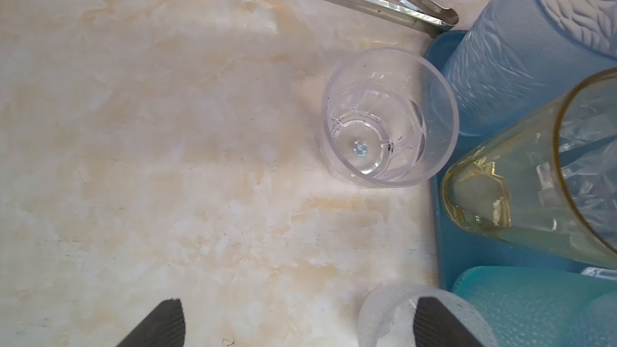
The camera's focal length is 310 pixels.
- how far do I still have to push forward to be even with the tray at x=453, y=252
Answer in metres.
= 0.123
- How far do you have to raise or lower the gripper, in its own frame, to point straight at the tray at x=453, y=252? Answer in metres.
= 0.097 down
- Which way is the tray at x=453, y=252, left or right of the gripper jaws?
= right
